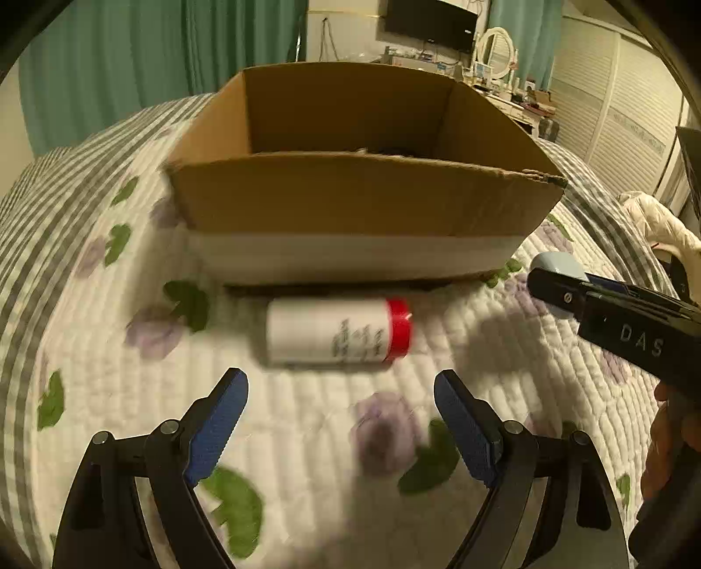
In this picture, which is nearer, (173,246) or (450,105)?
(173,246)

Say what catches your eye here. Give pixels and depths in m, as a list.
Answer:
- box (351,197): 0.108 m
- bottle (337,331): 0.135 m
- bed (131,384): 0.111 m

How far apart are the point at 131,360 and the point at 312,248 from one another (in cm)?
12.4

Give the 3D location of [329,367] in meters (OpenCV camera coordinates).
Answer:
(-0.006, 0.039, 0.150)

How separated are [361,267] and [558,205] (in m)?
0.31

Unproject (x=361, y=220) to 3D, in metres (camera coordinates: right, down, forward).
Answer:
(0.009, -0.037, 0.120)

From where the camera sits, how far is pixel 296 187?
0.10 m

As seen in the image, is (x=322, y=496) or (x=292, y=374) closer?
(x=322, y=496)

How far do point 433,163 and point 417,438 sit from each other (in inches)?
5.39

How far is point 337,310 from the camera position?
14.1cm

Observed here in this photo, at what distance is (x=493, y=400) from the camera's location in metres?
0.14

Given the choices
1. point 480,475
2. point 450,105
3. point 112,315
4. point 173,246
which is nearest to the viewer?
point 480,475

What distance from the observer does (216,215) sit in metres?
0.11

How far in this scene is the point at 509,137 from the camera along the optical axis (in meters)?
0.15

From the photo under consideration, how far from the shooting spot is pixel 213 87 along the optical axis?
1.44 meters

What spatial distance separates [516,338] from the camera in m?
0.17

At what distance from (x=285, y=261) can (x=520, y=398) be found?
17.5cm

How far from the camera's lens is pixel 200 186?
0.09m
